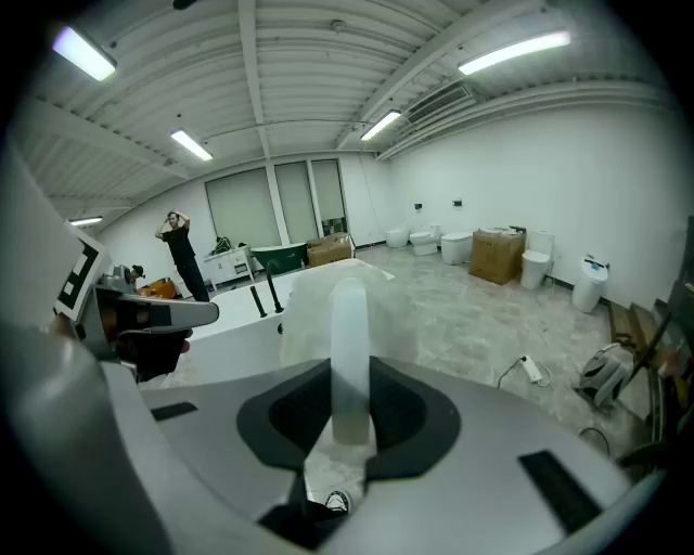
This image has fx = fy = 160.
Operator: Could you estimate how far pixel (360, 151) is from the camera?
Robot: About 3.82 m
Operator: Need to know how much deeper pixel (439, 185) is than pixel (461, 356).
Robot: About 2.03 m
Operator: the bathtub at (223, 330) further than 0.6 m from cam
Robot: Yes
Operator: In this picture, how far from the camera is pixel (311, 216)?
Robot: About 4.10 m
Operator: Pixel (451, 158) is how far from the camera?
Robot: About 2.53 m
Operator: Give the depth of pixel (267, 191) relative to the camera.
Robot: About 3.49 m
Operator: How far does pixel (252, 143) lie from the point of view of this shot?
Robot: About 2.56 m
